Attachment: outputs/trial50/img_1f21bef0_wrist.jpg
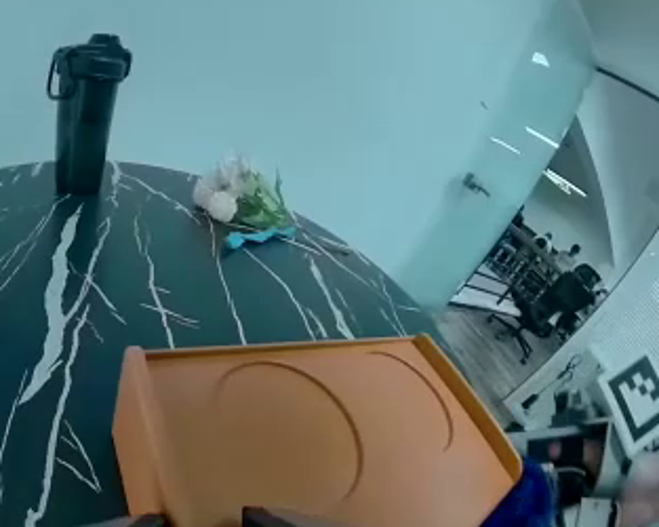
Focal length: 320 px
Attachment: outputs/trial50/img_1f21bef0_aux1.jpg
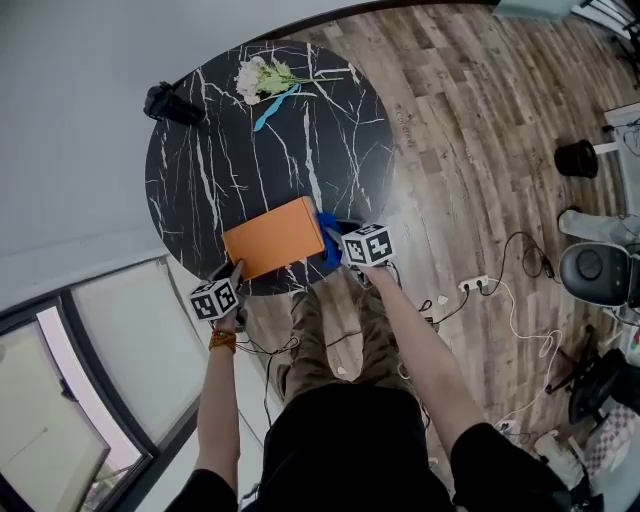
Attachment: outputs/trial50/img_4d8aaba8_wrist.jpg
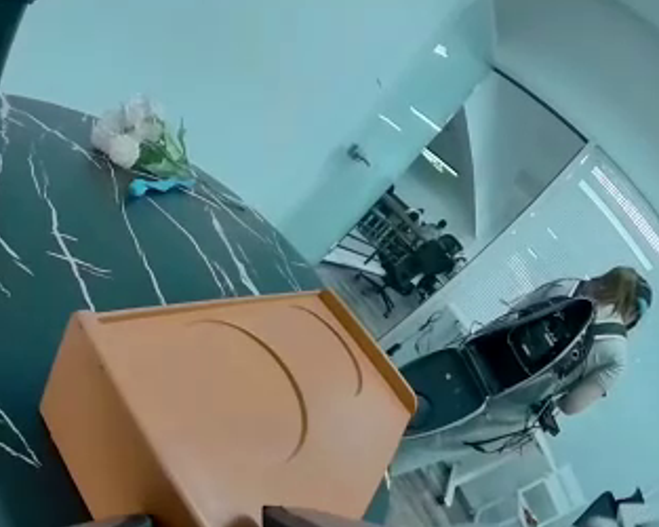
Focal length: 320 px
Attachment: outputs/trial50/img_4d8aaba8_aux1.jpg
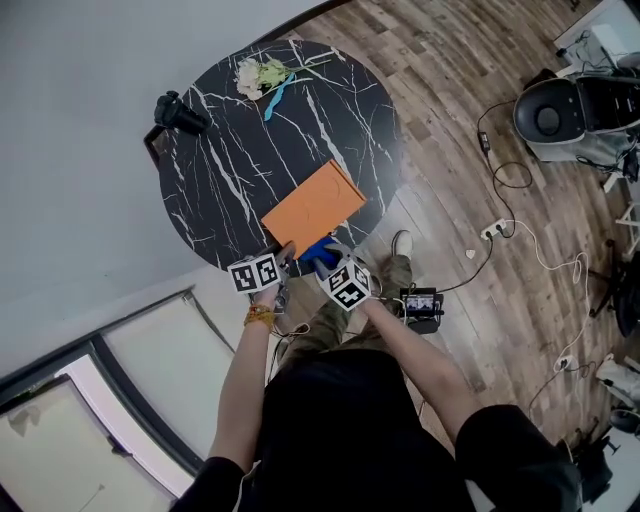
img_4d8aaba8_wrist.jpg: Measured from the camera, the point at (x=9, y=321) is 122 mm away.
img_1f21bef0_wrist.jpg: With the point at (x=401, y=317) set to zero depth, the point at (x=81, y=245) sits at -242 mm.
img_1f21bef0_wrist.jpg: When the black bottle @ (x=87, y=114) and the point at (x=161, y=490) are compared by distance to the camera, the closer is the point at (x=161, y=490).
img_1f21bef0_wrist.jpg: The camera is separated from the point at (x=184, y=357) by 123 mm.
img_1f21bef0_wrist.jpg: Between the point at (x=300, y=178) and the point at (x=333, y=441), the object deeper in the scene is the point at (x=300, y=178).
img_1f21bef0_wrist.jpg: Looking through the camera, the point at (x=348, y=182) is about 1558 mm away.
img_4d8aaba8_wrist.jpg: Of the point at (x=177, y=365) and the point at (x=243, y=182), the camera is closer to the point at (x=177, y=365).
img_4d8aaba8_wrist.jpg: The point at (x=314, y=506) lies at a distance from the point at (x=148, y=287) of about 220 mm.
